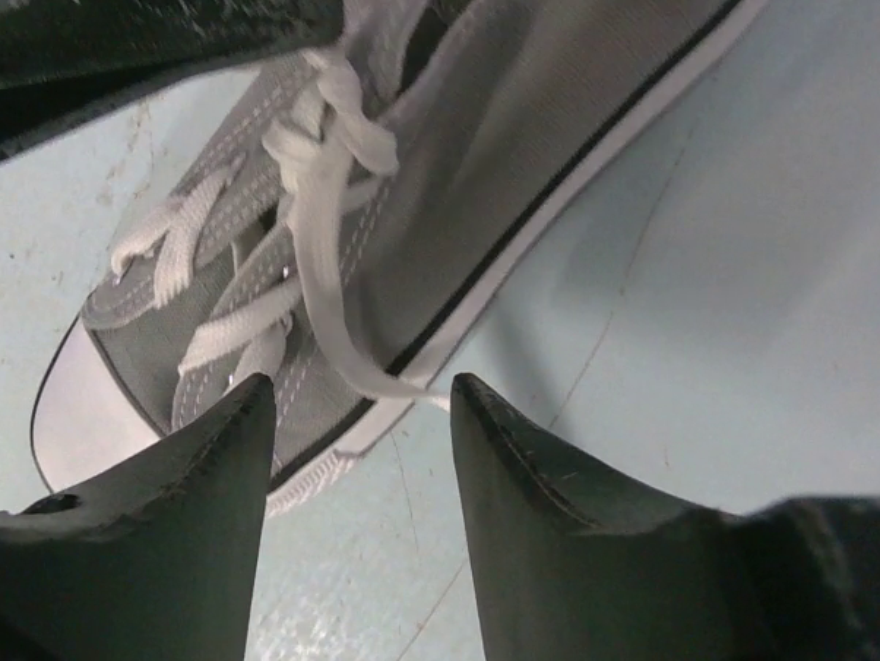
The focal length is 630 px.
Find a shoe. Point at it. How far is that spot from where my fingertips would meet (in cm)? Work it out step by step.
Where the fingertips would meet: pixel (358, 387), depth ~ 14.9 cm
Shoe: pixel (458, 170), depth ~ 13.9 cm
Ahead = object depth - fingertip depth = 13.9 - 14.9 = -1.0 cm
Right of the fingertips ~ 2.2 cm
Down from the fingertips ~ -4.9 cm
Total distance = sqrt(ahead**2 + right**2 + down**2) = sqrt((-1.0)**2 + 2.2**2 + (-4.9)**2) = 5.5 cm
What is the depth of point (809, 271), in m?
0.14
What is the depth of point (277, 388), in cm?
15.5
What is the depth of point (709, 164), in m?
0.15
